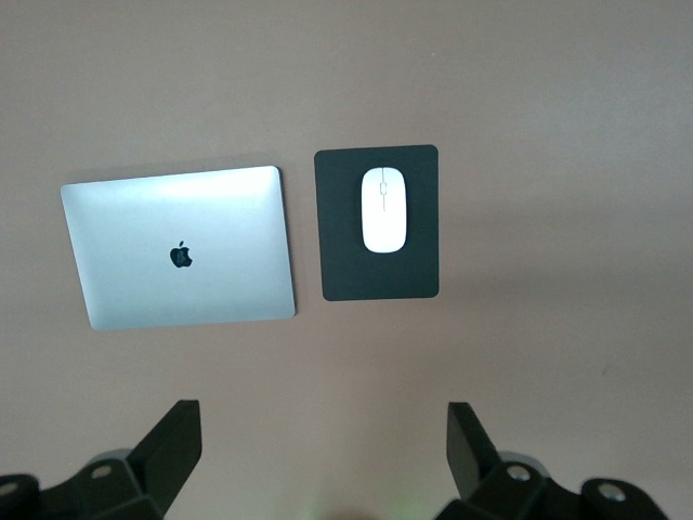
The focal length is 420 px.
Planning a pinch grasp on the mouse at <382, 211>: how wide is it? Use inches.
The width of the mouse at <382, 211> is 2.5 in.
